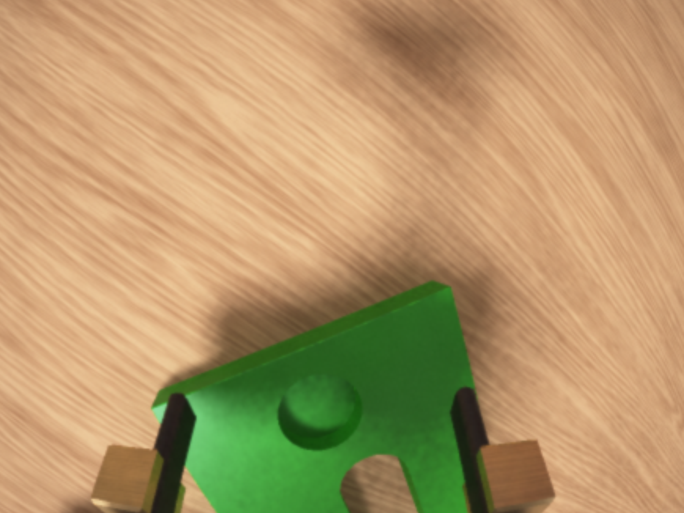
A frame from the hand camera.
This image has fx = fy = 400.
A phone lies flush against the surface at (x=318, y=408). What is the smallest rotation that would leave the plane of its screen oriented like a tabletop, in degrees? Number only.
0

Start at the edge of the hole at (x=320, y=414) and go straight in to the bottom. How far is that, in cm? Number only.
1

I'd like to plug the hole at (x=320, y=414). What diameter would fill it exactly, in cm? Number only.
4

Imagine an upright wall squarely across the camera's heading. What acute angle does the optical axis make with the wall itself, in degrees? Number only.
14

